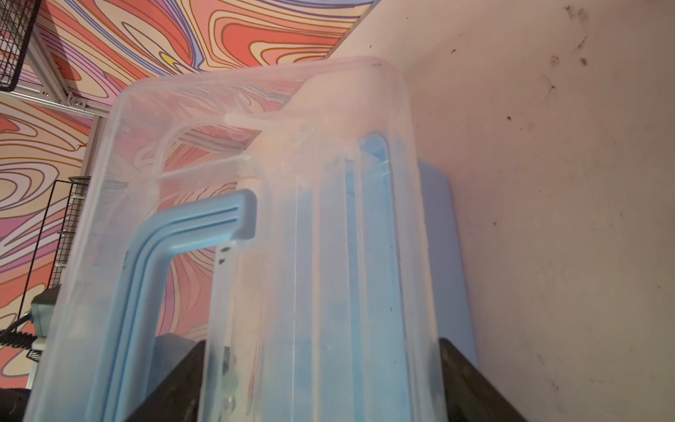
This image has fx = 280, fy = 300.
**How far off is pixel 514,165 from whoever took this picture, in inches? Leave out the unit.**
7.2

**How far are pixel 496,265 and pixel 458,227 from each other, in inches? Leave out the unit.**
1.4

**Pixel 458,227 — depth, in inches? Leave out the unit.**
8.2

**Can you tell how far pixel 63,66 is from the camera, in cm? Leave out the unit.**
55.6

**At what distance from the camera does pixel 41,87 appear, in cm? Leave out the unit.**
55.5

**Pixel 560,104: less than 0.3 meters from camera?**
Yep

